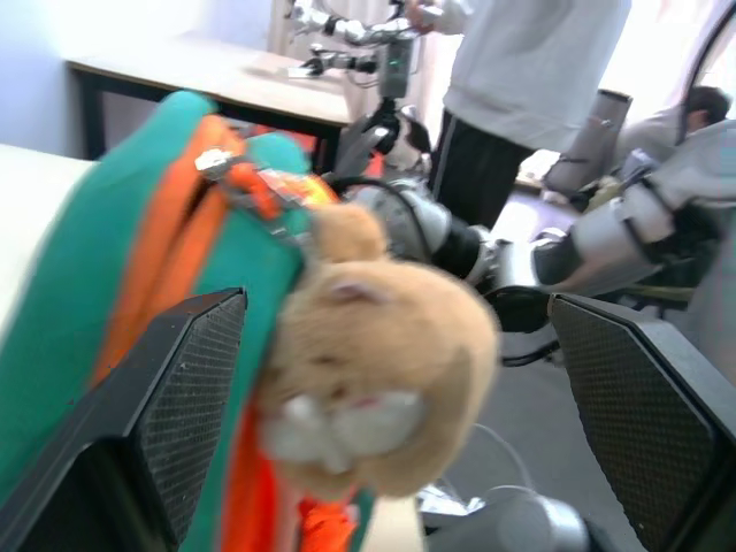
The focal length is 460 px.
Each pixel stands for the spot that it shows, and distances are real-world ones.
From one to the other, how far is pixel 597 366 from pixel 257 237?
92 mm

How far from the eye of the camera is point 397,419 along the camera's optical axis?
0.123 meters

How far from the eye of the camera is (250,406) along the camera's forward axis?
124mm

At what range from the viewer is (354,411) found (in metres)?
0.123

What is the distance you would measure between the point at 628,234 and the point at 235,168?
0.959 ft

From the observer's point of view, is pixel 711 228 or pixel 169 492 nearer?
pixel 169 492

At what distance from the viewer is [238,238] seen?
4.96 inches

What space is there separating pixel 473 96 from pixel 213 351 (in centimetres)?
106.1

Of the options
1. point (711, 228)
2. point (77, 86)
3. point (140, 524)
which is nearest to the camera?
point (140, 524)

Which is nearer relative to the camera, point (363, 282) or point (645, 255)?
point (363, 282)

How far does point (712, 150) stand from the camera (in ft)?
0.939

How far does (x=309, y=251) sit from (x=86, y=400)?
0.274 feet

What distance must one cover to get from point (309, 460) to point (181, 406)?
7.0 centimetres

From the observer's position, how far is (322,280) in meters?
0.132

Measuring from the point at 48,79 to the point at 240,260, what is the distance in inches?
40.20

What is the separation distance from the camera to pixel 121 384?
0.062 meters

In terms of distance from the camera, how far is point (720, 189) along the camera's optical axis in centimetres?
28.1

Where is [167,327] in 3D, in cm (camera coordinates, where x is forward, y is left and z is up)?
(7.4, 3.3, -0.8)

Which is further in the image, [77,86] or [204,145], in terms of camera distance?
[77,86]

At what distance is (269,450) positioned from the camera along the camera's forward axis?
0.128 m

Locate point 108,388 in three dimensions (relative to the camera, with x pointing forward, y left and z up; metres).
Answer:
(0.062, 0.036, -0.015)

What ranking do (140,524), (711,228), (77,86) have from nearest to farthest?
(140,524) < (711,228) < (77,86)

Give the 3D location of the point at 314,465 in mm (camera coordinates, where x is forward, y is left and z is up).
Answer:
(129, 15, -54)
